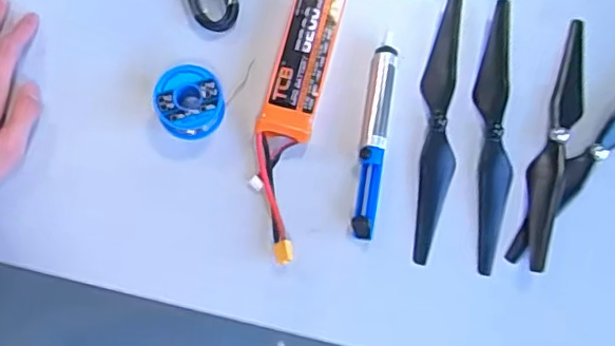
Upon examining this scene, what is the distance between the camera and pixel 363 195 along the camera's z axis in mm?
504

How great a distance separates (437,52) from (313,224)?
0.605 ft

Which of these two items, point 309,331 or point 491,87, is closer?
point 309,331

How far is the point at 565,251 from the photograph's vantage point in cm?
50.3

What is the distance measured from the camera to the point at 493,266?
1.635ft

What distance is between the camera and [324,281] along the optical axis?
49.0 cm

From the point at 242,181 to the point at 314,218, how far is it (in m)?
0.066

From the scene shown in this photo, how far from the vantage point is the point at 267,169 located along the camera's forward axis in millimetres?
508

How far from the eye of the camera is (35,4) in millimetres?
550

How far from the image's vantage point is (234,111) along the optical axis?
51.9cm

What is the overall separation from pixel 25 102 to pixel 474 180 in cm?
36.9

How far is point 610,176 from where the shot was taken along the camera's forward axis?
0.518 m

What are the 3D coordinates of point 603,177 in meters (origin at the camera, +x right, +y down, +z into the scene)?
(0.245, 0.004, 0.517)

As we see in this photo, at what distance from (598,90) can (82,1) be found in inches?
18.09

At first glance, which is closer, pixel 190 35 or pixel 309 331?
pixel 309 331

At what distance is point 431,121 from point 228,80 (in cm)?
17.6

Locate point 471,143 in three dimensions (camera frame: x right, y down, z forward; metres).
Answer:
(0.136, -0.024, 0.520)

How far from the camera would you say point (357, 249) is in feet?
1.636

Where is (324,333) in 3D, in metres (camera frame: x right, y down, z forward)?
(0.013, 0.124, 0.478)

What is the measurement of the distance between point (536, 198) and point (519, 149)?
43mm

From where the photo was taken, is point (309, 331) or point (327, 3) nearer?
point (309, 331)
